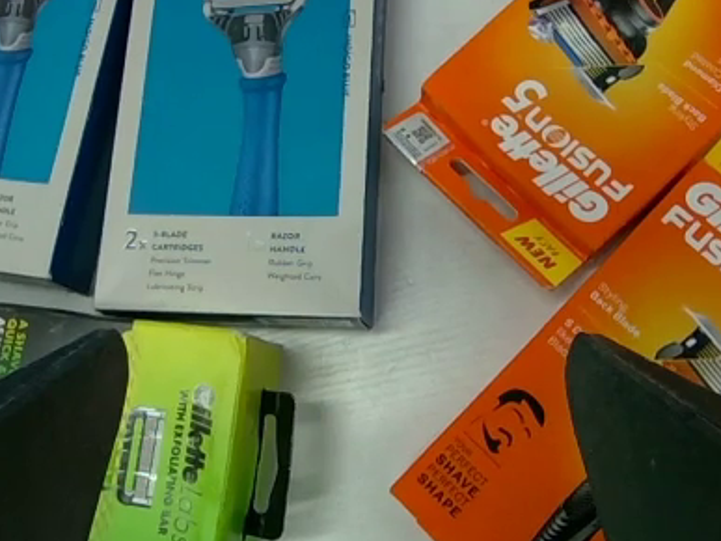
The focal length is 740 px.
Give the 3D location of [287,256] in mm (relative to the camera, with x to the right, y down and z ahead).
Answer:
(-29, -6, 291)

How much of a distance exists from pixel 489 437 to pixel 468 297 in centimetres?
6.2

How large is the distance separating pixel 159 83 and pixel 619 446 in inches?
10.20

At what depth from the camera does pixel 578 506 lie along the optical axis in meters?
0.26

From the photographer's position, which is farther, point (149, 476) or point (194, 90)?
point (194, 90)

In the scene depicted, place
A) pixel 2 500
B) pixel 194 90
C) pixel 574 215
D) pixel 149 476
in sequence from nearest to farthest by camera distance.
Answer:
pixel 2 500 → pixel 149 476 → pixel 574 215 → pixel 194 90

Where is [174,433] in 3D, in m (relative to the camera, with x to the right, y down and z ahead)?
(-0.067, 0.058, 0.264)

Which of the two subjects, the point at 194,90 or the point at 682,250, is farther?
the point at 194,90

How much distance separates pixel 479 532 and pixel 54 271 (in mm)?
200

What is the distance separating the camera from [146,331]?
0.27 metres

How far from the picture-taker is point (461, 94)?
30.3 cm

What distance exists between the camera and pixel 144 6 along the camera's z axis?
324 millimetres

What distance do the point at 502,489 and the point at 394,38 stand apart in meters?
0.20

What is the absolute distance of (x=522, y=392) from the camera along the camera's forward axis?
0.28m

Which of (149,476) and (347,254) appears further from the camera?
(347,254)

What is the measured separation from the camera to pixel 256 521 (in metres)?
0.27

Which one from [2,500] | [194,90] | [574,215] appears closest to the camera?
[2,500]

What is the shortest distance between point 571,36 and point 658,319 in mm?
121

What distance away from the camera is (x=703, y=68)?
291 millimetres

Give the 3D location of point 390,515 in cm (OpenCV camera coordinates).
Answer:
(1.2, 9.8, 29.8)

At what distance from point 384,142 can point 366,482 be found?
0.481 feet

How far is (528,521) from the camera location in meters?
0.27

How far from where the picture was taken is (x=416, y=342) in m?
0.31
